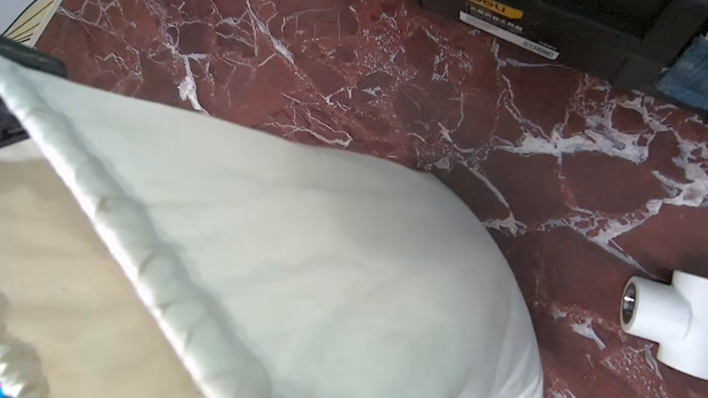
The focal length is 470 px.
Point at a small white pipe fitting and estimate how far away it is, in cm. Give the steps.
Location: (677, 315)
Edge pixels: (663, 362), (687, 274)
Span in pixels = √((687 - 663)² + (362 - 274)²) = 91 px
Actual span ≈ 6.0 cm
Depth = focal length × actual span / span in pixels = 470 × 6.0 / 91 = 31.0 cm
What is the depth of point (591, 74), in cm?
38.9
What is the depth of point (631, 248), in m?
0.363
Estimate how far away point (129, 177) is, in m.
0.099
